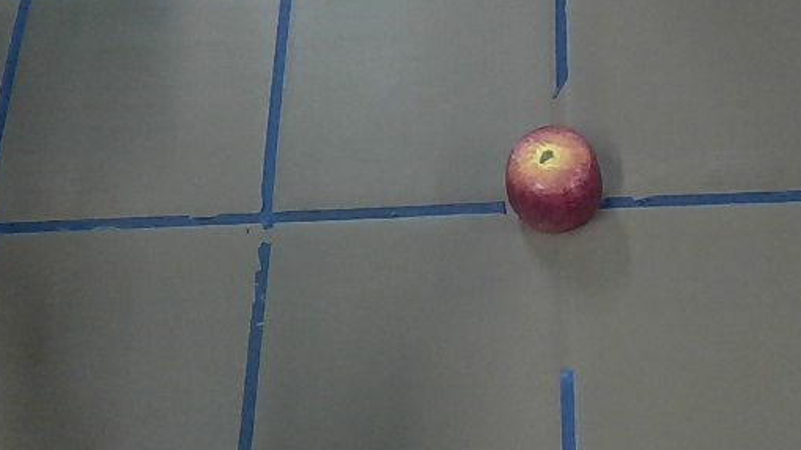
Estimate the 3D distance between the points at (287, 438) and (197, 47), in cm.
36.6
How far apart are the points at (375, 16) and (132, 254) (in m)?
0.289
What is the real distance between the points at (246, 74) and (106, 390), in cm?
29.0
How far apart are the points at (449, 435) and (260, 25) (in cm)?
41.2
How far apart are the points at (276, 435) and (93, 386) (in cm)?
15.0
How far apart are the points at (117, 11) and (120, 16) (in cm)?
0.7
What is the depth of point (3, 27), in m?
0.990
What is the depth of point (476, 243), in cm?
87.2
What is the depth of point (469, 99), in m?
0.935
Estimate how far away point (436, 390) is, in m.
0.829
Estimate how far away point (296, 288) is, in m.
0.868
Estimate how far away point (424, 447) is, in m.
0.806
